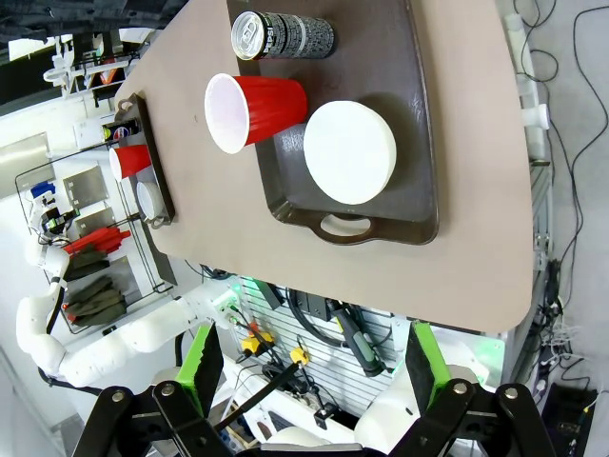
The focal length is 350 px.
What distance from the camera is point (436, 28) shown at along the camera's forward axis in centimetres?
28.0

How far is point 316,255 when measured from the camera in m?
0.548

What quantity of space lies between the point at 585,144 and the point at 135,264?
5087 mm

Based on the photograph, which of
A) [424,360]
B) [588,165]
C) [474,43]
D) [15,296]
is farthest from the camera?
[15,296]

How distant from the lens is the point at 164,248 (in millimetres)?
1136

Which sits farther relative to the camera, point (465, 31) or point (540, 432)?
point (465, 31)

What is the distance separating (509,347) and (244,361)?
1.018 meters

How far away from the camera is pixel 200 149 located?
69.6 centimetres

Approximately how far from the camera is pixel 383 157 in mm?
326

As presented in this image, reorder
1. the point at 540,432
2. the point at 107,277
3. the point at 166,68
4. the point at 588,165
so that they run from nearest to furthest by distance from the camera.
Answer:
1. the point at 540,432
2. the point at 166,68
3. the point at 588,165
4. the point at 107,277

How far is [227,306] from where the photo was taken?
1.122 m

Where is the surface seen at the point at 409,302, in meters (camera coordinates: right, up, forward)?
(0.134, -0.088, 0.442)

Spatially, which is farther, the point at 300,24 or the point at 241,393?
the point at 241,393

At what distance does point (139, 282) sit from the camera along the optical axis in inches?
182.05

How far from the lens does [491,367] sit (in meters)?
0.538

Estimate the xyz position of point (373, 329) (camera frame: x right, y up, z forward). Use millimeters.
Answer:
(143, -209, 740)

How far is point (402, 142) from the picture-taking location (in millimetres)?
363

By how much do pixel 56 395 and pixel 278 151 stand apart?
17.748 ft

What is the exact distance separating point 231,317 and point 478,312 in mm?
914

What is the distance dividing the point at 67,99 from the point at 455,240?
490.1 cm

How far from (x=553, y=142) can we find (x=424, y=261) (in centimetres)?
93.9

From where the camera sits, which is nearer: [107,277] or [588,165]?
[588,165]

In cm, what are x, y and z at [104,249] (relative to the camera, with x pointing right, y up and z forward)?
(-275.1, -18.9, 408.3)
